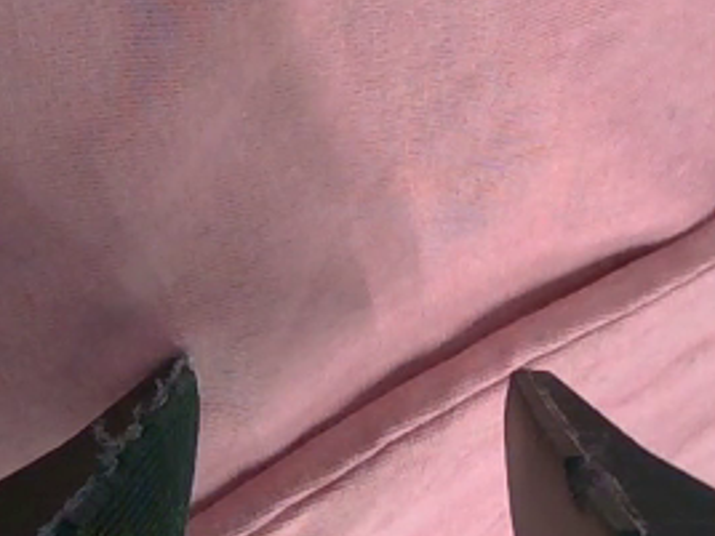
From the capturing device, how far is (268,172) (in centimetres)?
14.2

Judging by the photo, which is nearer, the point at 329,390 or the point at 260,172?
the point at 260,172

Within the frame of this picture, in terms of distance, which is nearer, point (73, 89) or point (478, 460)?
point (73, 89)

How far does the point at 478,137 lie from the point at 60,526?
0.096 meters

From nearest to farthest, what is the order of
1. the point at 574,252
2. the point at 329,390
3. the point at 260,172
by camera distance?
1. the point at 260,172
2. the point at 329,390
3. the point at 574,252

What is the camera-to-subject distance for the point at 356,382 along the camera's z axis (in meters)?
0.170

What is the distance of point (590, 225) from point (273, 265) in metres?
0.067

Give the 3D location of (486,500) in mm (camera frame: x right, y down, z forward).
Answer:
(25, 45, 202)

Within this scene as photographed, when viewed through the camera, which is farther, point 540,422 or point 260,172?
point 260,172

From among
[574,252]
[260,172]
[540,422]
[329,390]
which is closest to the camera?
[540,422]

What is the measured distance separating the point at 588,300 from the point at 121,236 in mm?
94

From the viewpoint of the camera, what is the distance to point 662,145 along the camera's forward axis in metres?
0.190

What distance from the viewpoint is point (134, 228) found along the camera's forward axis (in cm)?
13.4

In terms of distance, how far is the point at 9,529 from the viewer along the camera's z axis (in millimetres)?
87

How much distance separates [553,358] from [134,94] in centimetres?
9.8

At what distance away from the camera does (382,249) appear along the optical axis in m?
0.161

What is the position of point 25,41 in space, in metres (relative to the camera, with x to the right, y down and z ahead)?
(-0.036, -0.025, 0.115)

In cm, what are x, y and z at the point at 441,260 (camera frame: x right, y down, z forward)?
(1.4, -0.1, 17.0)

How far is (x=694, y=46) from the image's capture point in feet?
0.602

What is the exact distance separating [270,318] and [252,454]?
2.4 centimetres

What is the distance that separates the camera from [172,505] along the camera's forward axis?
13.1 cm

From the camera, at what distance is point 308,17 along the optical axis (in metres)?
0.135
